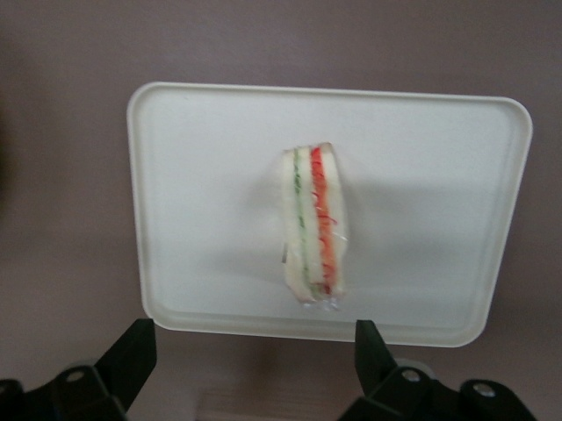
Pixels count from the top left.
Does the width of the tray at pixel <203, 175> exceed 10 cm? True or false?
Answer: True.
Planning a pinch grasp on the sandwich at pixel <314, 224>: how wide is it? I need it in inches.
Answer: Just about 2.4 in.
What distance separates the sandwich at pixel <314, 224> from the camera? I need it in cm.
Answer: The sandwich at pixel <314, 224> sits about 31.4 cm away.
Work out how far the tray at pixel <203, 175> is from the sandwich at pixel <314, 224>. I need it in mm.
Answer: About 125 mm apart.
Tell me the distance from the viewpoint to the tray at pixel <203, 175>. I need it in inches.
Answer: That's 13.6 in.
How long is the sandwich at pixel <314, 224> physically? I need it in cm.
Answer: It's 15.1 cm long.
